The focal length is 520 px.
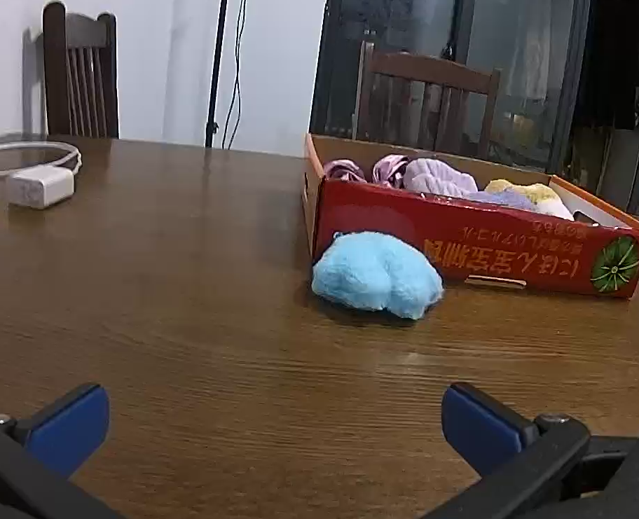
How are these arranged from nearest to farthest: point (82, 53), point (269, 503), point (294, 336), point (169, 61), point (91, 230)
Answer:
1. point (269, 503)
2. point (294, 336)
3. point (91, 230)
4. point (82, 53)
5. point (169, 61)

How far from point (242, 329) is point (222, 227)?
0.176 meters

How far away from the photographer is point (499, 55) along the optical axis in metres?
2.131

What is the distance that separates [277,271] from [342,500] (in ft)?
0.728

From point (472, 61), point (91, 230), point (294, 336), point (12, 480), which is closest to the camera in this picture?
point (12, 480)

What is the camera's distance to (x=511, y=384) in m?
0.292

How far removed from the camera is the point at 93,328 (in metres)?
0.279

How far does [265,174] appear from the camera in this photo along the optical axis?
0.667m

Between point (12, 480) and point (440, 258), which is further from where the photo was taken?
point (440, 258)

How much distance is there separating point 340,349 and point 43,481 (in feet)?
0.796

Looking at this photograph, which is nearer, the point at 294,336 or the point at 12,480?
the point at 12,480

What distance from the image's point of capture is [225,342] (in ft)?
0.959

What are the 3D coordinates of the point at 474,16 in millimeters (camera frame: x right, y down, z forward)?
(696, -1058, 2054)

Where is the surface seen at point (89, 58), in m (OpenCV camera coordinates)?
(-0.480, -0.429, 0.974)

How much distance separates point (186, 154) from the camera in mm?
726

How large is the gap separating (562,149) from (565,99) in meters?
0.237

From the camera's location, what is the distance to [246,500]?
187 mm

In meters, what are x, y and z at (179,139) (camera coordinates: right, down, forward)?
(-0.563, -0.487, 2.030)

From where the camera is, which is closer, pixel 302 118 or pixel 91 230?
pixel 91 230

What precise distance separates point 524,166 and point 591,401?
2280 millimetres

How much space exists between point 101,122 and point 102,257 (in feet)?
2.874

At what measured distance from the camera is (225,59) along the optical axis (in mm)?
1912

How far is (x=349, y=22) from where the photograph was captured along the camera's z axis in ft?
6.703
